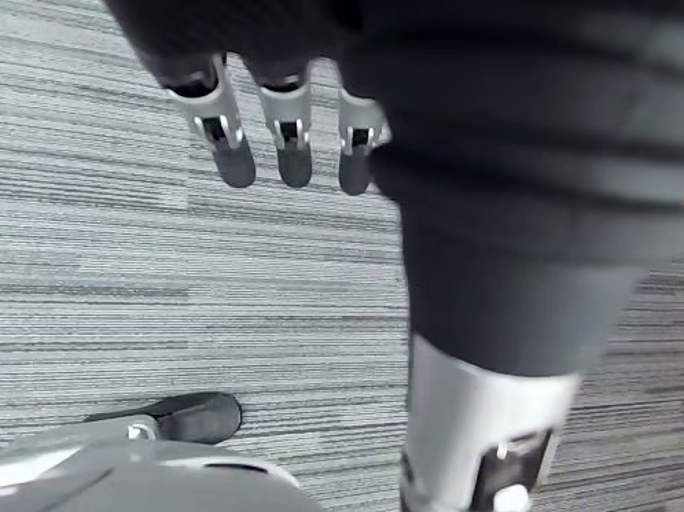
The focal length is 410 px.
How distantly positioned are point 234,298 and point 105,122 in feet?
0.97

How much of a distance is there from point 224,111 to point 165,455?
0.20 meters

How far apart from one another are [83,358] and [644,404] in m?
0.95

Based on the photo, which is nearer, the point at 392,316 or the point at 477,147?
the point at 477,147

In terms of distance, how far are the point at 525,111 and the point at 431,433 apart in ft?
0.16

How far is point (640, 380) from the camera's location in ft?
2.58

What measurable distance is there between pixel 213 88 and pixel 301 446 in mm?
560

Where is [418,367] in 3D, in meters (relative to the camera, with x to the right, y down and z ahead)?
(0.012, 0.017, 0.062)

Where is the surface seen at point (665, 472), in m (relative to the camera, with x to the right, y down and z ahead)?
(0.615, 0.413, 0.757)

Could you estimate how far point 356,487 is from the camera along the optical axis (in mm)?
579

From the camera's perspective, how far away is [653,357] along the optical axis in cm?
81.1

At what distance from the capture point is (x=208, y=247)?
23.18 inches

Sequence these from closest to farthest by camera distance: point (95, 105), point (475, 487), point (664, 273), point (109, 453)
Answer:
point (475, 487), point (109, 453), point (95, 105), point (664, 273)

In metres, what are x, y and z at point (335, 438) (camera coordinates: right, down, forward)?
(-0.009, 0.262, 0.585)

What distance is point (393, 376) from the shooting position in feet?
2.07

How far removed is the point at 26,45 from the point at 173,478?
676 millimetres

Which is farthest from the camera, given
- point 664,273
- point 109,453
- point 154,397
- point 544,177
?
point 664,273

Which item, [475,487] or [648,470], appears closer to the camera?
[475,487]

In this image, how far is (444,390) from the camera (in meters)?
0.06

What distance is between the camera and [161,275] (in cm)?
56.2

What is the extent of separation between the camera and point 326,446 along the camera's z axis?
578mm

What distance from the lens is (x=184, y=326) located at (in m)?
0.56

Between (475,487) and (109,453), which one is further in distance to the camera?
(109,453)
